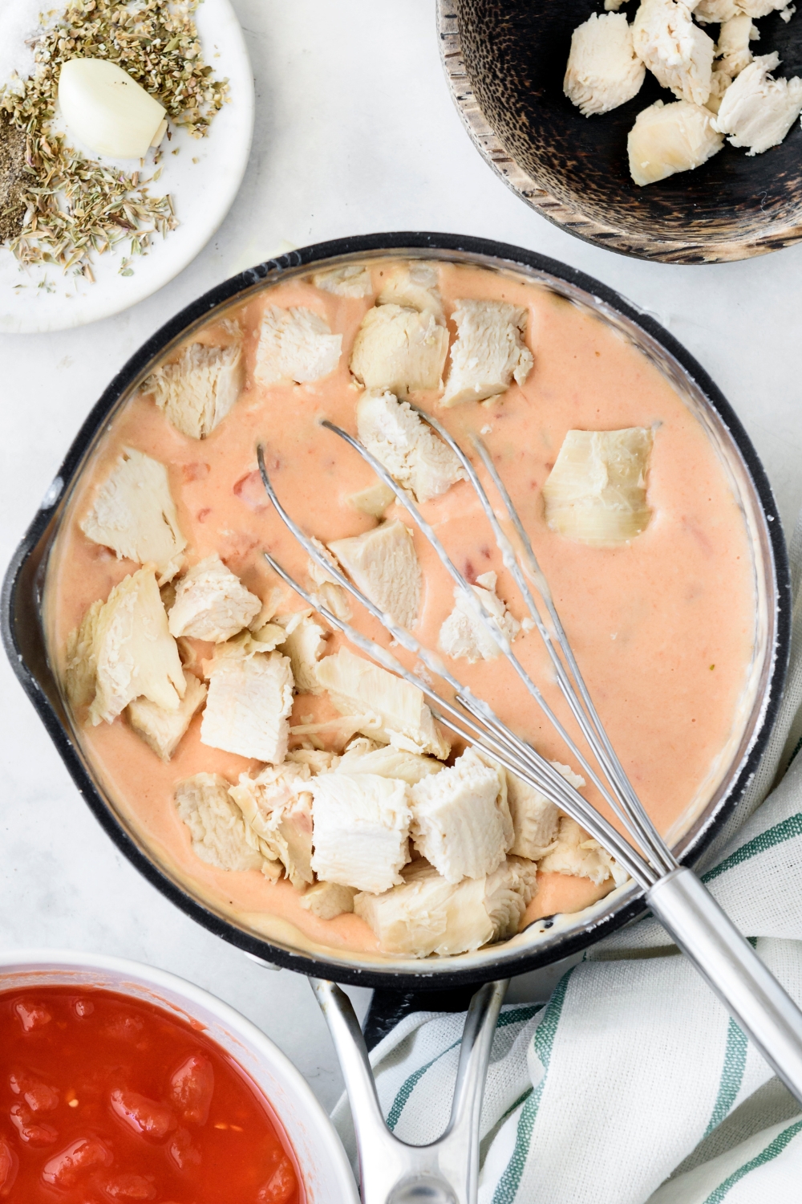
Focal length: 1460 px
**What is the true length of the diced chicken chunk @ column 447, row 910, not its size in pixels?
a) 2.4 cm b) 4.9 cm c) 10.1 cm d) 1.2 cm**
b) 4.9 cm

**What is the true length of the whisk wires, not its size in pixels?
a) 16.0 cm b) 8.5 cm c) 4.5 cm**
a) 16.0 cm

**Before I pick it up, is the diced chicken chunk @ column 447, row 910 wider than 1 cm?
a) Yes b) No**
a) Yes

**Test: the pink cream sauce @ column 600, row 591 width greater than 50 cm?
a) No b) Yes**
a) No

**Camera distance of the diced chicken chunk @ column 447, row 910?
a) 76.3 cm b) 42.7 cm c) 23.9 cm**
b) 42.7 cm

